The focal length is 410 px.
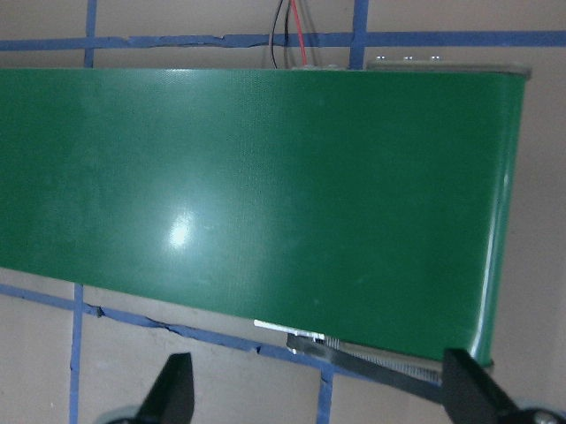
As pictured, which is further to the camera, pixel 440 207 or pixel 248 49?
pixel 248 49

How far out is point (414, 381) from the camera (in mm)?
229

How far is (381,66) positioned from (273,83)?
0.091 metres

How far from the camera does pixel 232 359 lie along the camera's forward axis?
1.093ft

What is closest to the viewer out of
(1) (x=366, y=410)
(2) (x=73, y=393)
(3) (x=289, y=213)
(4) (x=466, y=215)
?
(4) (x=466, y=215)

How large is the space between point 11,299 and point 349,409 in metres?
0.344

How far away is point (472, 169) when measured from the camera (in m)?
0.207

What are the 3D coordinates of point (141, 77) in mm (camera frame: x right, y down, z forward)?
(-94, -87, 264)

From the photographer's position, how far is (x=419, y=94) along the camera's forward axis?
212 millimetres

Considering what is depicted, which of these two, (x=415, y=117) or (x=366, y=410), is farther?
(x=366, y=410)

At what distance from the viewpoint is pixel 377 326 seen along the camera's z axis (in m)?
0.225

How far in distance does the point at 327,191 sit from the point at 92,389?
0.310 m

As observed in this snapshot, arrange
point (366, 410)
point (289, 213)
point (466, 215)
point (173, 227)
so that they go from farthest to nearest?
point (366, 410) → point (173, 227) → point (289, 213) → point (466, 215)

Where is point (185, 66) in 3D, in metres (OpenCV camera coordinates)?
(-0.081, -0.117, 0.329)

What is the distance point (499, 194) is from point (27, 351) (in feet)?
1.445

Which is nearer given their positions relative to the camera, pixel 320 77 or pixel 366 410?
pixel 320 77

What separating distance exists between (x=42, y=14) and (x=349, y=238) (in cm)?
35.3

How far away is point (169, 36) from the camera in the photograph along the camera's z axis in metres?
0.332

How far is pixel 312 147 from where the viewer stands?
232mm

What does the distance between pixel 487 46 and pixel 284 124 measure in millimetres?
144

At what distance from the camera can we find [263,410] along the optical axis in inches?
12.86

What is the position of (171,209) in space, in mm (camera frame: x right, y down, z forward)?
(-74, -1, 263)

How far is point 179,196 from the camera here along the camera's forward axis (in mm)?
261
